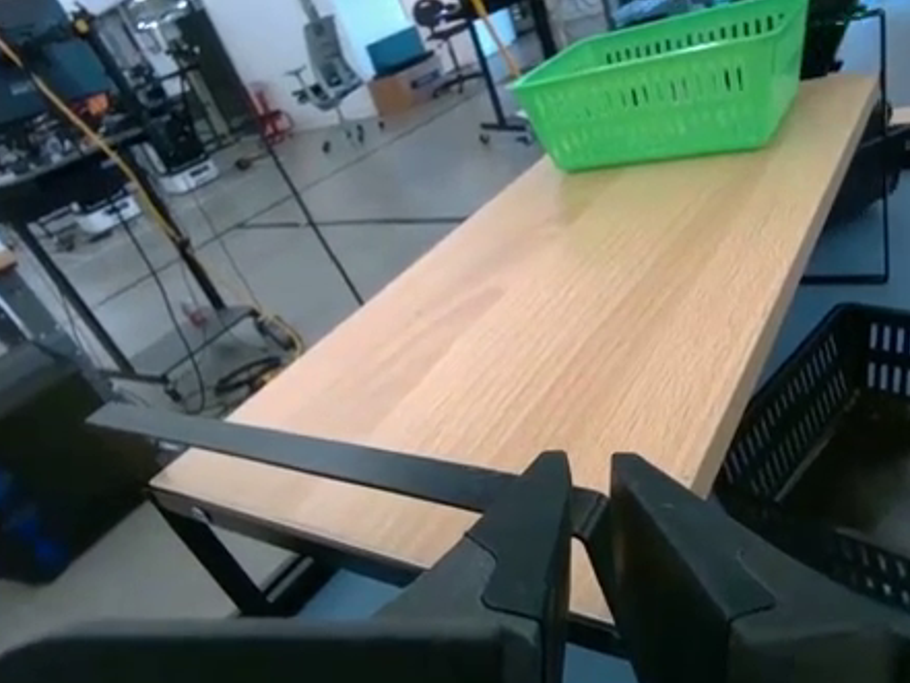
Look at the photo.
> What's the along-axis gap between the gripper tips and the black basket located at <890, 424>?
roughly 0.237 m
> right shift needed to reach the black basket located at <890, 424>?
yes
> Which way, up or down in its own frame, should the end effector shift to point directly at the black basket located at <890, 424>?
down
